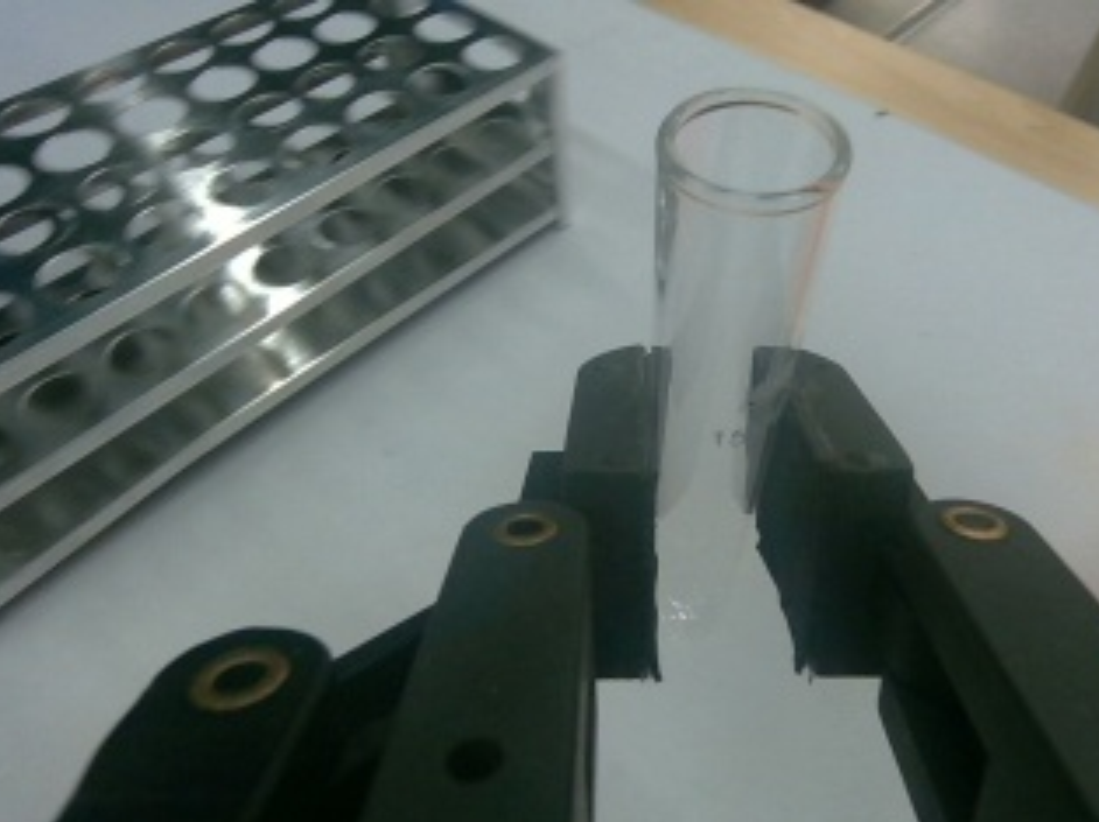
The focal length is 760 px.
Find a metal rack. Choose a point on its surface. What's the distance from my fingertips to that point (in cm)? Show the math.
Where the fingertips would meet: pixel (710, 463), depth ≈ 11.2 cm
Metal rack: pixel (190, 218), depth ≈ 20.0 cm
Ahead = object depth - fingertip depth = 20.0 - 11.2 = 8.8 cm
Right of the fingertips ≈ -13.0 cm
Down from the fingertips ≈ -6.0 cm
Straight-line distance = sqrt(ahead^2 + right^2 + down^2) = sqrt(8.8^2 + (-13.0)^2 + (-6.0)^2) = 16.8 cm
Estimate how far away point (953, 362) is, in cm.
28.2
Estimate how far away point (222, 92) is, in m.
0.232
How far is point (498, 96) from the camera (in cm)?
24.4
